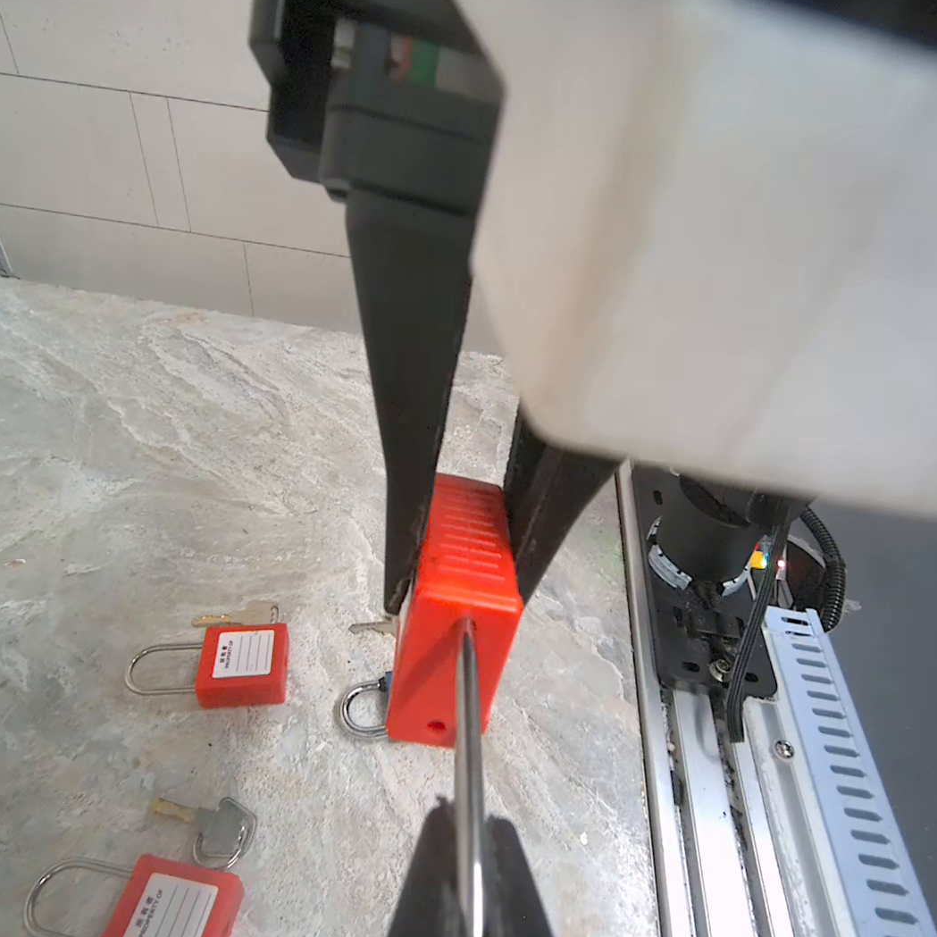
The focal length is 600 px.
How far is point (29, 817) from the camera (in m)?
0.289
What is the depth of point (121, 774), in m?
0.307
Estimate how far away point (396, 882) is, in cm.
28.3
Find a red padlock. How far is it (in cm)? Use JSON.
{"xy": [463, 587], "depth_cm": 11.2}
